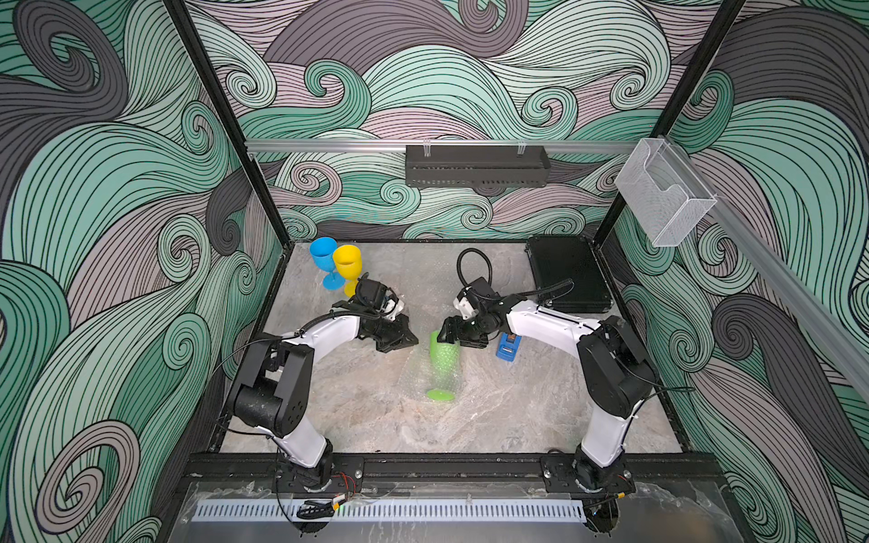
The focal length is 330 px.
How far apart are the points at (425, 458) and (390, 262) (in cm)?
63.1
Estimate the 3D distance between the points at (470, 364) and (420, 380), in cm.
14.6
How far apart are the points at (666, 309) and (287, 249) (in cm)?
128.0
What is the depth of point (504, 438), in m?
0.801
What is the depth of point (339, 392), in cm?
87.4
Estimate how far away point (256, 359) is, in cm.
47.8
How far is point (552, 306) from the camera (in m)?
0.997
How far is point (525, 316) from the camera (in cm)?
63.0
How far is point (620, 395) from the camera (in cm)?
47.6
